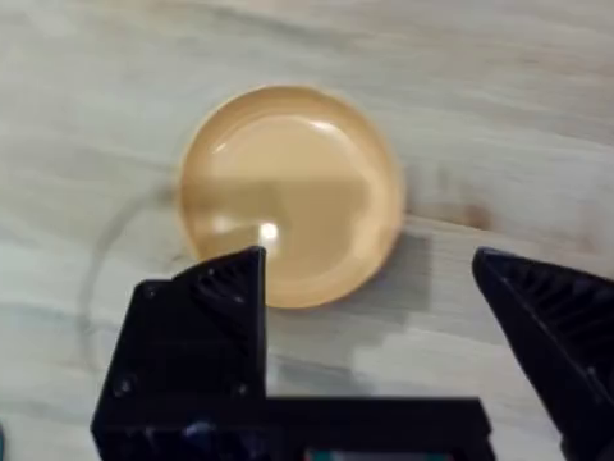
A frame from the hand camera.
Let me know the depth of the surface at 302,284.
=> 15.3in or so.
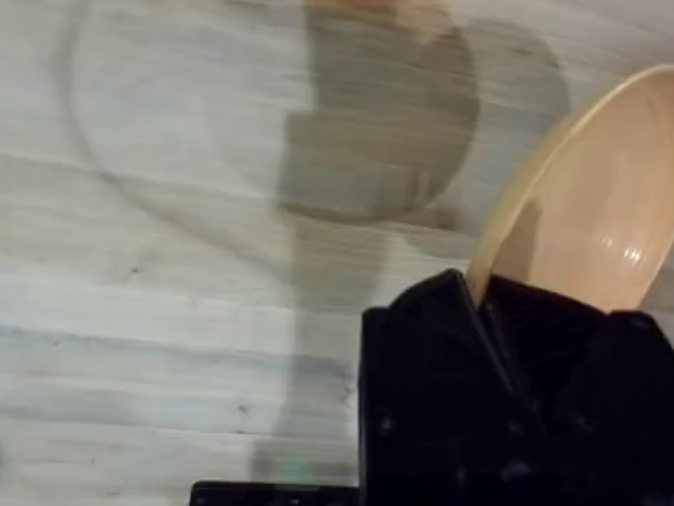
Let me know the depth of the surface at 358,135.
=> 15.4in or so.
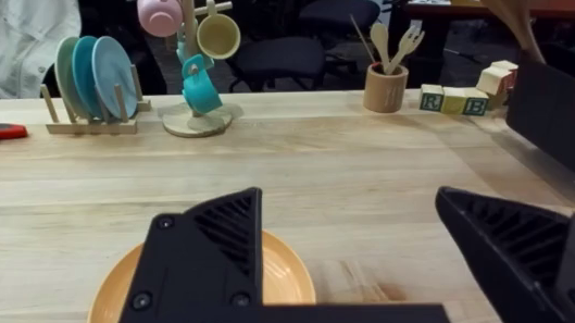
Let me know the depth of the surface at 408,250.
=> 14.9in or so.
